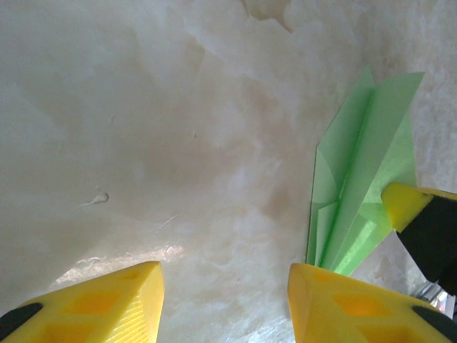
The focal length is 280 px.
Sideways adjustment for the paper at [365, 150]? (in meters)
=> 0.112 right
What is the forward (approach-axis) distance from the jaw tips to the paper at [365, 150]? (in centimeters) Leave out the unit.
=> 14.1
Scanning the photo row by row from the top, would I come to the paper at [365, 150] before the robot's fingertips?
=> yes
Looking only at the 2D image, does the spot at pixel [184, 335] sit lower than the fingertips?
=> yes
